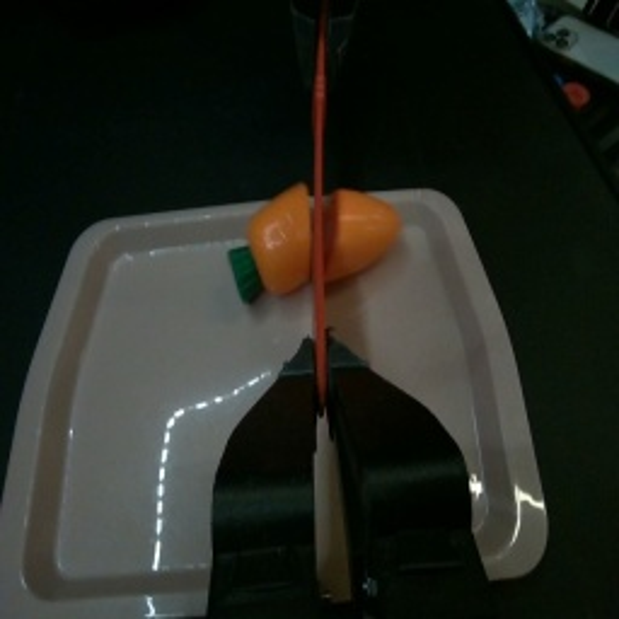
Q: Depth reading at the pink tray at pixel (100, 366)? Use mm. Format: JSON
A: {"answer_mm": 191}
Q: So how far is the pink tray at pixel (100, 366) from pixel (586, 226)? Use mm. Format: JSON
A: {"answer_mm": 279}
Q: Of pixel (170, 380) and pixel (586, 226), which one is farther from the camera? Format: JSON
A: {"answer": "pixel (586, 226)"}
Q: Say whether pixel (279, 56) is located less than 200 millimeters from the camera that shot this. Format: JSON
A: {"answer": false}
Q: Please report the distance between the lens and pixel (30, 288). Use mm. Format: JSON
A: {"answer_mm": 219}
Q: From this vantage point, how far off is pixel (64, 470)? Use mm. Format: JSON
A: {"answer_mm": 170}
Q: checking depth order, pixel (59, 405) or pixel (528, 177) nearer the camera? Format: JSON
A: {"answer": "pixel (59, 405)"}
